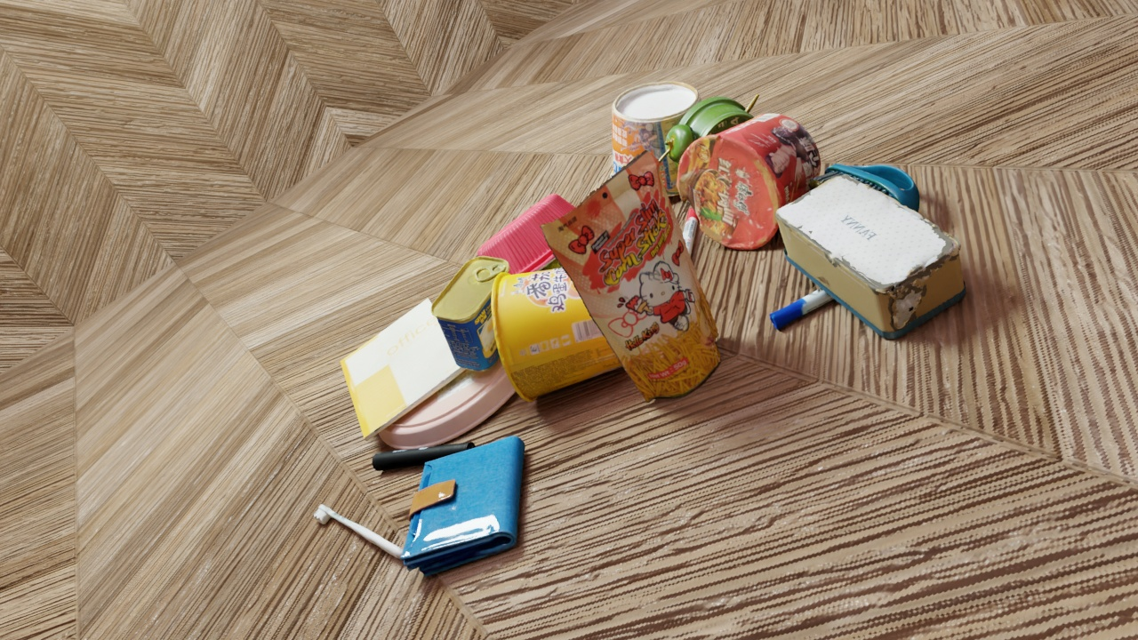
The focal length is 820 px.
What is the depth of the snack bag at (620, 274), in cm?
73.9
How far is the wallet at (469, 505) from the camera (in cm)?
74.6
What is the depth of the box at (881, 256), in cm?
73.4
